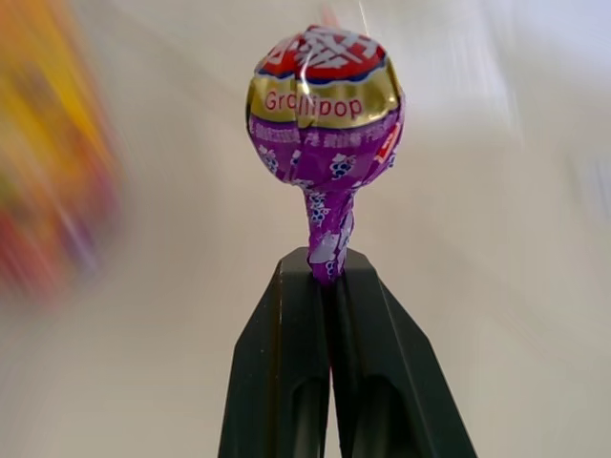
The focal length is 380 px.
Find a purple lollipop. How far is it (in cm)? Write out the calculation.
Position in the image: (325, 114)
Opposite edges: (274, 175), (403, 115)
Size in the image = sqrt((403 - 274)^2 + (175 - 115)^2) = 142 px
Physical size ≈ 2.5 cm
Distance = focal length * physical size / size in the image = 380 * 2.5 / 142 = 6.7 cm
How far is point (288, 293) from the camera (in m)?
0.07
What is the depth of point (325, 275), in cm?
7.5
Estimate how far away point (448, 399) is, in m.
0.06
